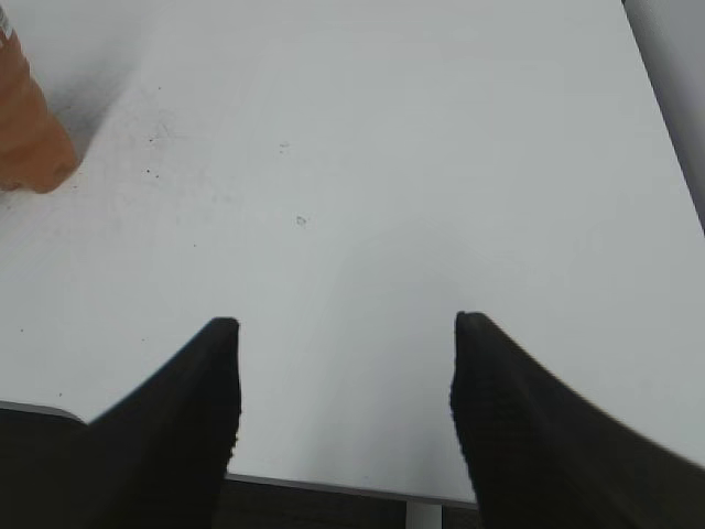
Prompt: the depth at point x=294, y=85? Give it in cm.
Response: 51.1 cm

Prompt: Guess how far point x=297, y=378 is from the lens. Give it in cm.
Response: 34.3 cm

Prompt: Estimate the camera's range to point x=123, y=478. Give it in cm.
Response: 6.4 cm

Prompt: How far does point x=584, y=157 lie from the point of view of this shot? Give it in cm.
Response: 47.2 cm

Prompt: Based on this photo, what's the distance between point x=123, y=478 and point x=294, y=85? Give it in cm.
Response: 48.1 cm

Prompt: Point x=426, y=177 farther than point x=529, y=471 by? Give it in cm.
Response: 37.2 cm

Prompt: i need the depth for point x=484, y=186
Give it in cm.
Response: 44.6 cm

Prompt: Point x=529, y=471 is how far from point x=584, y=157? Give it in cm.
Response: 44.5 cm

